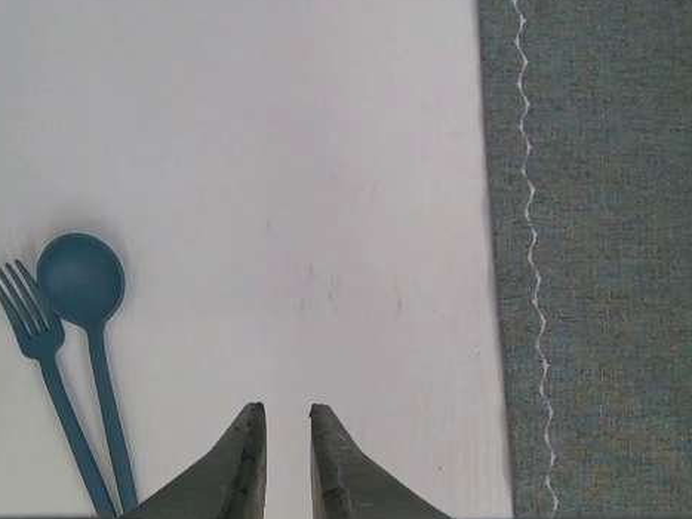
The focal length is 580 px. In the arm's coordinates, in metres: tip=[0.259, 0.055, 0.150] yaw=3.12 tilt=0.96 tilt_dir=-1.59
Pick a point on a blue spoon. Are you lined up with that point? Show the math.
Blue spoon: pixel (80, 278)
Going straight down, the gripper lands at: (292, 407)
Gap right in the image ≈ -0.100 m
Gap up in the image ≈ 0.063 m
Image right, in the arm's axes = (cos(yaw), sin(yaw)) = (cos(3.12), sin(3.12)) = (-1.000, 0.022)
Image up, in the arm's axes = (-sin(yaw), cos(yaw)) = (-0.022, -1.000)
Move = gap right × image right + gap up × image up = -0.100 × (-1.000, 0.022) + 0.063 × (-0.022, -1.000) = (0.099, -0.065) m
Goal = tip + move = (0.259, 0.055) + (0.099, -0.065) = (0.358, -0.010) m
Length of the move = √(0.099² + (-0.065)²) = 0.118 m
Lined up (within 0.02 m)? 0.118 ≥ 0.02, so no
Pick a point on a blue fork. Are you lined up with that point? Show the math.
Blue fork: pixel (39, 326)
Going straight down, the gripper lands at: (292, 407)
Gap right in the image ≈ -0.126 m
Gap up in the image ≈ 0.041 m
Image right, in the arm's axes = (cos(yaw), sin(yaw)) = (cos(3.12), sin(3.12)) = (-1.000, 0.022)
Image up, in the arm's axes = (-sin(yaw), cos(yaw)) = (-0.022, -1.000)
Move = gap right × image right + gap up × image up = -0.126 × (-1.000, 0.022) + 0.041 × (-0.022, -1.000) = (0.125, -0.044) m
Goal = tip + move = (0.259, 0.055) + (0.125, -0.044) = (0.384, 0.011) m
Length of the move = √(0.125² + (-0.044)²) = 0.133 m
Lined up (within 0.02 m)? 0.133 ≥ 0.02, so no
